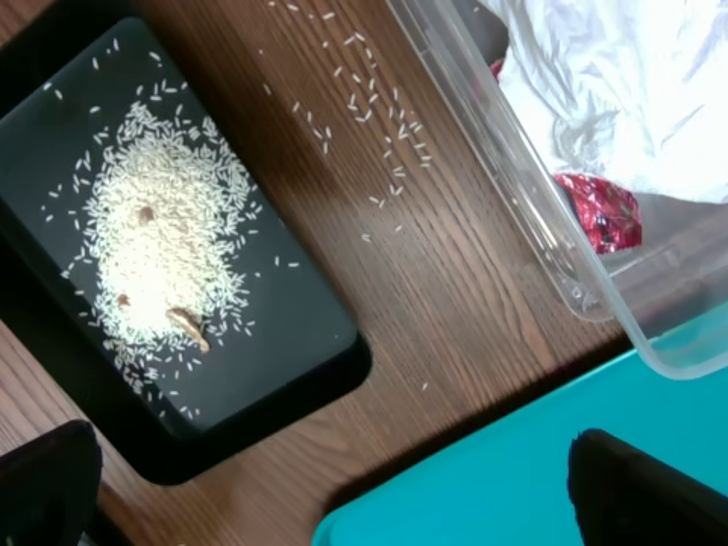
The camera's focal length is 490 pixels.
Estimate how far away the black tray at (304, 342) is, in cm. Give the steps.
Real span ≈ 18.3 cm
Edge pixels: (28, 348), (242, 163)
Apparent span = √((242 − 28)² + (348 − 163)²) = 283 px
Depth = focal length × real span / apparent span = 490 × 18.3 / 283 = 31.7 cm
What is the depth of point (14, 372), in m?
0.361
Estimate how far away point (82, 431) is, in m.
0.090
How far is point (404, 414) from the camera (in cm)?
35.6
